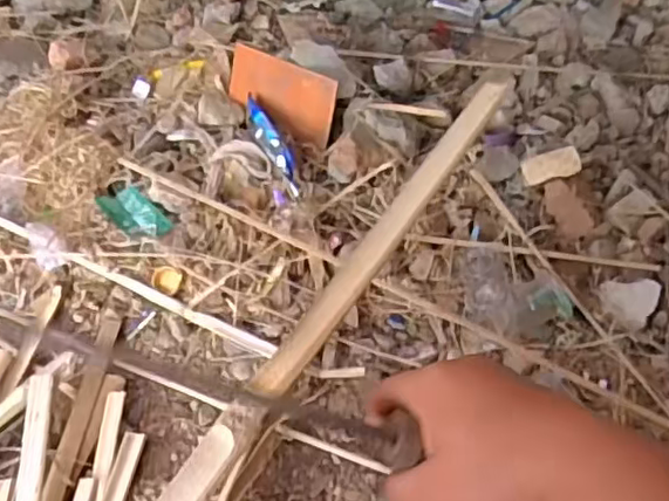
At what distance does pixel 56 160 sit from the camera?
41.46 inches

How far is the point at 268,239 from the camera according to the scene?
3.234ft

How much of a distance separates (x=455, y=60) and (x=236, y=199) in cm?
45.6

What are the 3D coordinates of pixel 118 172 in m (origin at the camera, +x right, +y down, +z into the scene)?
(-0.316, -0.114, 1.048)

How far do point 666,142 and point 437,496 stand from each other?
2.962 ft

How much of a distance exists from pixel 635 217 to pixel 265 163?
52.8 cm

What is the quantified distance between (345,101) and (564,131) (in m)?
0.340

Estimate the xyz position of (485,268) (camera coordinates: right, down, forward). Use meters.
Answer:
(0.201, 0.024, 0.931)

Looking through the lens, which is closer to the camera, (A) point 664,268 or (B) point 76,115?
(A) point 664,268

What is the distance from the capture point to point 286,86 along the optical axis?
1061 millimetres

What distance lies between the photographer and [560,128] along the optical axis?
1.078 m

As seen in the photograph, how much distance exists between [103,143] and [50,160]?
0.078 m

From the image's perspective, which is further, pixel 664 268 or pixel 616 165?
pixel 616 165

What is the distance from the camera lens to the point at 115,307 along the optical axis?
38.17 inches

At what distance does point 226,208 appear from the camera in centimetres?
99.6

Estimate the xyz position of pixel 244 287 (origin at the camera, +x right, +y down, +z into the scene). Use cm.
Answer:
(-12.1, 5.0, 95.3)

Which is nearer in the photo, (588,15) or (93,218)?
(93,218)

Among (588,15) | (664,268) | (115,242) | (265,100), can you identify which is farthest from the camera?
(588,15)

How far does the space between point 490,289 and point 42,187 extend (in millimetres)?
664

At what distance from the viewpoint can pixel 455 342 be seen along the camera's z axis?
0.887 metres

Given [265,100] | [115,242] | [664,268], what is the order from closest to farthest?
[664,268] → [115,242] → [265,100]

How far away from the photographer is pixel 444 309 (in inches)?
34.91

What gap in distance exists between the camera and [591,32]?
4.008 feet
